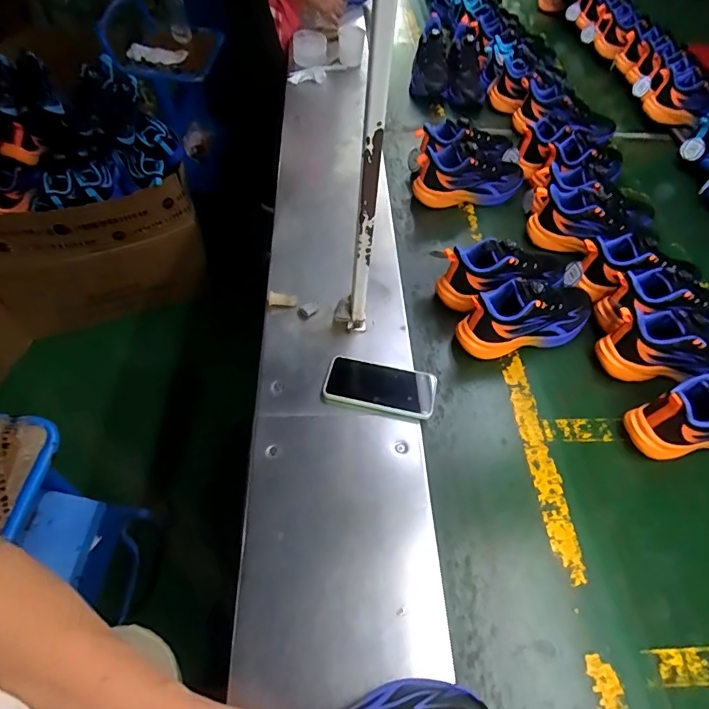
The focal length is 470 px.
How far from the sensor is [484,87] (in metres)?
1.26

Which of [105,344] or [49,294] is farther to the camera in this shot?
[105,344]

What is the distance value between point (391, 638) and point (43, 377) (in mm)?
1562

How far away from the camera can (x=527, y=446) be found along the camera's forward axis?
0.69 m

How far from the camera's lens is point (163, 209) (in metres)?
1.37

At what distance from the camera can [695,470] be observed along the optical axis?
26.88 inches

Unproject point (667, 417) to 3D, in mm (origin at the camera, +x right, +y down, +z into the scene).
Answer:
(424, 85, 637)

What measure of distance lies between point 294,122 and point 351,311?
672mm

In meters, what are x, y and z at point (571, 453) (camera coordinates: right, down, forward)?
(0.318, 0.145, 0.691)

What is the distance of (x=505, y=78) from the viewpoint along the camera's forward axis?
4.022 ft

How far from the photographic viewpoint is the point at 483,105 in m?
1.31

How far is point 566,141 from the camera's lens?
1.03 m

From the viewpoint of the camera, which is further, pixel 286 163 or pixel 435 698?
pixel 286 163

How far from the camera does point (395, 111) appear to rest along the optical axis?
1.32 m

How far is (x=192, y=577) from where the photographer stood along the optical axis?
1207mm

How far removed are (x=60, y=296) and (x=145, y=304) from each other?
250mm

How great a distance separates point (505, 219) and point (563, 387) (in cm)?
40.1

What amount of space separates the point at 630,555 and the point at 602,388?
28.2cm

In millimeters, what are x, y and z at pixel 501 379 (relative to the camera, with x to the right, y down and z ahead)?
(238, 40, 764)

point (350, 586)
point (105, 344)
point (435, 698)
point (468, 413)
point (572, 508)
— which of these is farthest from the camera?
point (105, 344)

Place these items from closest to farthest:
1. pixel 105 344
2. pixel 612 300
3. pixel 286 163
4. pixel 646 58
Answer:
pixel 612 300 → pixel 286 163 → pixel 646 58 → pixel 105 344

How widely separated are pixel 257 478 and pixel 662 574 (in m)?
0.53

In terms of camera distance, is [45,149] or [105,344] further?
[105,344]
